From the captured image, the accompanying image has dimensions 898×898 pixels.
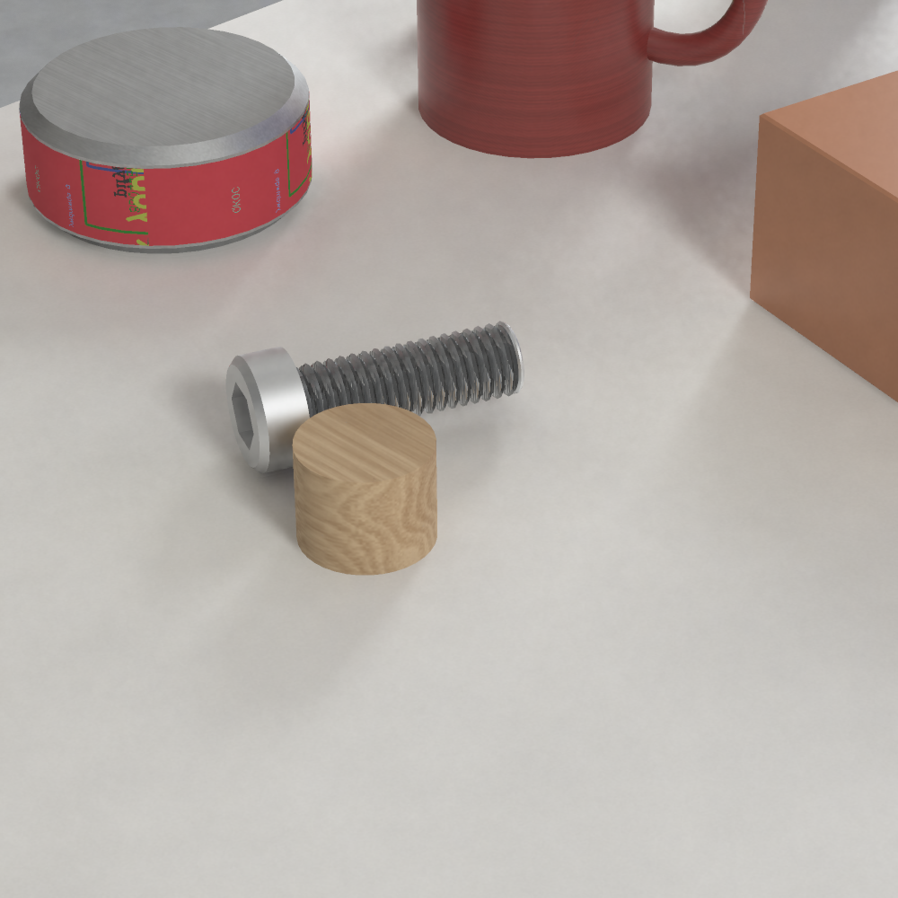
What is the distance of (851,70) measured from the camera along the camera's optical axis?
0.966 metres

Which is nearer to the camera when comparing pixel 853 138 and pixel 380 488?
pixel 380 488

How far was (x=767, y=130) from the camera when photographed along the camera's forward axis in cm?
81.5

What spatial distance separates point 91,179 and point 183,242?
1.26 inches

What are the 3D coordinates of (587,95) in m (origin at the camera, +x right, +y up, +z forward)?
(0.042, 0.107, 0.911)

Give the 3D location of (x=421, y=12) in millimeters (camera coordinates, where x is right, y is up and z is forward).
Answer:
(-8, 133, 920)

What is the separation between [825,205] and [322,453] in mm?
161

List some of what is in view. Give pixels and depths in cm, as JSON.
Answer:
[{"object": "can", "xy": [166, 139], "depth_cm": 85.7}]

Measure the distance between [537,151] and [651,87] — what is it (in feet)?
0.161

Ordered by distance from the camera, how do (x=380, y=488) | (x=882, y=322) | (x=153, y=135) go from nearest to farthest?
(x=380, y=488) < (x=882, y=322) < (x=153, y=135)

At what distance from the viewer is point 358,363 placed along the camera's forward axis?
0.777 metres

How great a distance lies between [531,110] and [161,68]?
11.2 centimetres

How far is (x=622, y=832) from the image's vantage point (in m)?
0.660

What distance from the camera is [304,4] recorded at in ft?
3.316

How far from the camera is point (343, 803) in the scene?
0.670 metres

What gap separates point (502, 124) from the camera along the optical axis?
3.000ft

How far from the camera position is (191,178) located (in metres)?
0.856

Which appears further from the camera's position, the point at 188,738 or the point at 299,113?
the point at 299,113
